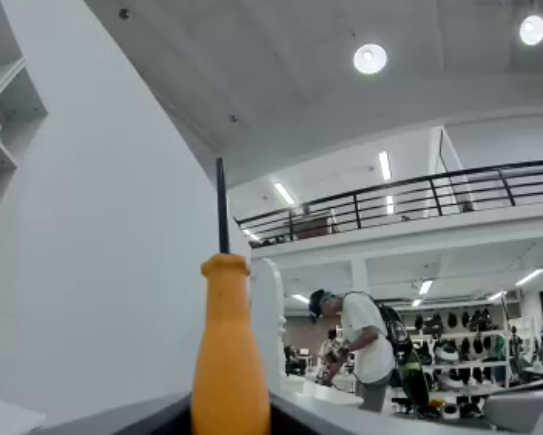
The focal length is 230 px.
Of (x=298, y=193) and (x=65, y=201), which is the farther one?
(x=298, y=193)

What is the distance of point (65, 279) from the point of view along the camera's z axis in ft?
2.620

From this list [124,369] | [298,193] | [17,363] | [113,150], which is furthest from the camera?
[298,193]

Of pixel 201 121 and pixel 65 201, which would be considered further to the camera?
pixel 201 121

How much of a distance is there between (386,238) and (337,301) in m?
2.296

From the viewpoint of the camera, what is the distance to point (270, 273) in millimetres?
1377

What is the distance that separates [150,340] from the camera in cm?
111.7

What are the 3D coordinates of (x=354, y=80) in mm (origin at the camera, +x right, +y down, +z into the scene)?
(1550, -2551, 4242)

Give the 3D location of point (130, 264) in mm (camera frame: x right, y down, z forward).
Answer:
(-799, 237, 1147)

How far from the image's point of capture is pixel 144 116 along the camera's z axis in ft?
4.992

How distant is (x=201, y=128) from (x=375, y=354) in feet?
17.031

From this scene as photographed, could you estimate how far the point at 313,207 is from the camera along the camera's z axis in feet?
16.117

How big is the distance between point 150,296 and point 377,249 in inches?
133.35

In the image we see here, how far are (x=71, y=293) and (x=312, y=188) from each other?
20.017 feet

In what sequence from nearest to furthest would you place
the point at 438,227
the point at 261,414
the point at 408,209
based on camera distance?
the point at 261,414
the point at 438,227
the point at 408,209

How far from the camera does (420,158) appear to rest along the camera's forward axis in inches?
208.20

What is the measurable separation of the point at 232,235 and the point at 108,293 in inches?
51.55

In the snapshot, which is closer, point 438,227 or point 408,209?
point 438,227

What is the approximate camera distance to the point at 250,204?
690.3cm

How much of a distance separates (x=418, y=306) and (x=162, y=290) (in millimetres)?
5791

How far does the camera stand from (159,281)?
4.284ft

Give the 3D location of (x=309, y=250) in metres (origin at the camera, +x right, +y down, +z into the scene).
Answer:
(0.681, 0.573, 4.164)

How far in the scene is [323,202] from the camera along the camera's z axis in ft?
14.971
